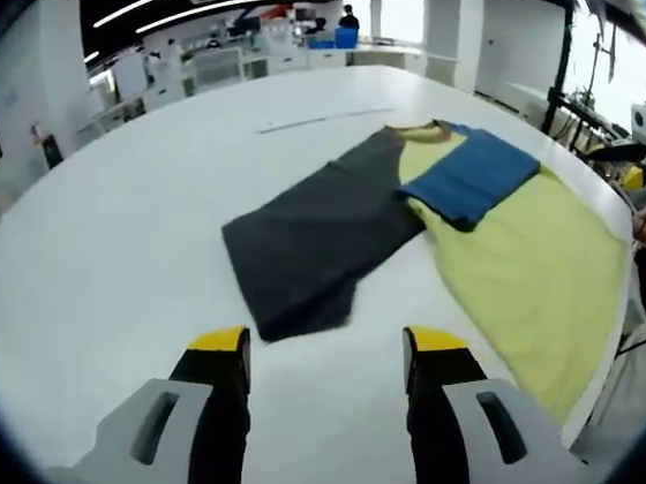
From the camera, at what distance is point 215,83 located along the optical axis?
1.621 meters

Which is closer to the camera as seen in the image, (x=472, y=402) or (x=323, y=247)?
(x=472, y=402)

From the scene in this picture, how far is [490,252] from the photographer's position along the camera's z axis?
0.192 m

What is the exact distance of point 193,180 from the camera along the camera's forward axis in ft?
1.019

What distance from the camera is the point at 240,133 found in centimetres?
40.0

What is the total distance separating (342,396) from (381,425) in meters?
0.032

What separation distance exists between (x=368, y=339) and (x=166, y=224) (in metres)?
0.259

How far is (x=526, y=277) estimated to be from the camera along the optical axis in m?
0.170

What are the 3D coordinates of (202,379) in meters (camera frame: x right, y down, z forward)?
(-0.041, 0.048, 0.068)

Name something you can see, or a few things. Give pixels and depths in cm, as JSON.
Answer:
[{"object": "grey sleeve", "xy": [316, 242], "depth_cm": 21.3}, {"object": "shirt", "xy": [524, 267], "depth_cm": 17.6}]

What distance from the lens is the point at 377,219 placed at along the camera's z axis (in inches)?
8.85

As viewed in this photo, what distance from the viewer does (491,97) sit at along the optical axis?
3216 millimetres

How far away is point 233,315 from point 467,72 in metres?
4.713

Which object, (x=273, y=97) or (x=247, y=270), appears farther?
(x=273, y=97)

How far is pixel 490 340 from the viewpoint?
0.462 ft

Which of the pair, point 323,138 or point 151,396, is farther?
point 323,138

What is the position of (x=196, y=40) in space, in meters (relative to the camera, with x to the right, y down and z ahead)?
(-2.915, -4.507, 3.578)

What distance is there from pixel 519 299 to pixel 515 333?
0.113 ft
